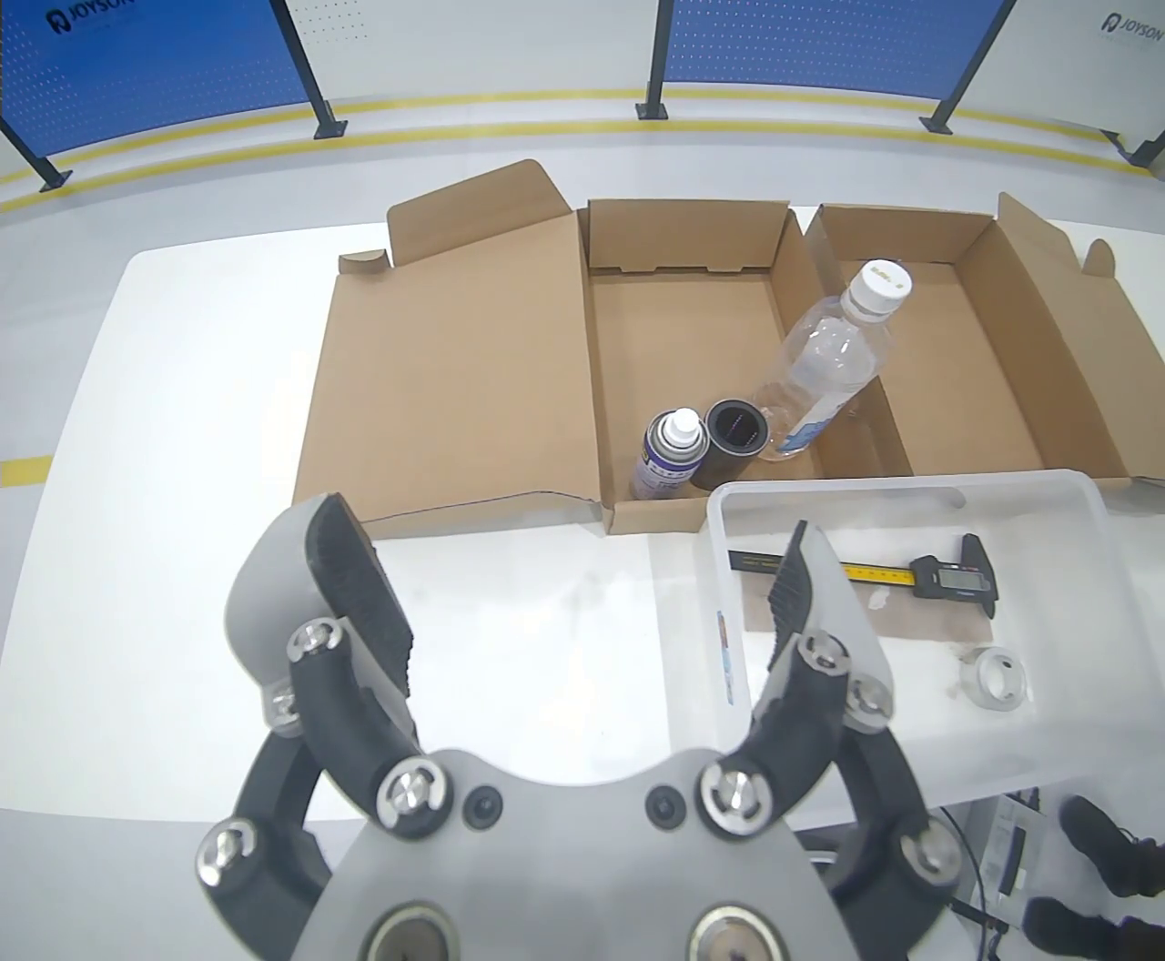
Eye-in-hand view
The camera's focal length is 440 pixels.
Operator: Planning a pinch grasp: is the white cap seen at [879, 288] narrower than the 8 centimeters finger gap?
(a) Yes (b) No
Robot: a
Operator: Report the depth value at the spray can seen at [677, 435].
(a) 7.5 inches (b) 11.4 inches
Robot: b
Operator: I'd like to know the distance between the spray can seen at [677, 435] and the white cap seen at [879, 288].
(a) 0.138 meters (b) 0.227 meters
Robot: a
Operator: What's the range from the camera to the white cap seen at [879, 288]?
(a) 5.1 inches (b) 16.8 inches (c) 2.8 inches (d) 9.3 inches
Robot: d
